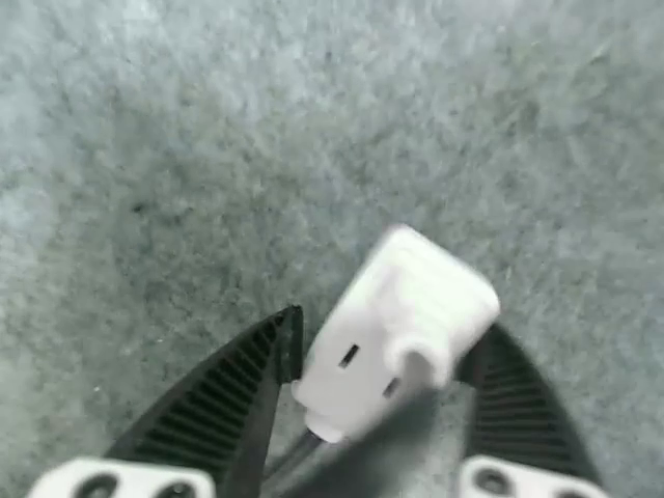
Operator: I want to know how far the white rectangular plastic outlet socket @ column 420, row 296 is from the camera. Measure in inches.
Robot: About 4.3 inches
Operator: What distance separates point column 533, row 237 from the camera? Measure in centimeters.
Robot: About 13.1 centimeters
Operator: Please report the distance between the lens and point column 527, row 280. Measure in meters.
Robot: About 0.132 meters
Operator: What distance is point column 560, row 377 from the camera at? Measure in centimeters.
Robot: About 13.7 centimeters
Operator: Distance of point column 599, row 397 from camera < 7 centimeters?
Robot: Nope
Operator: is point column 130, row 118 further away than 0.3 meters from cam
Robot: Nope
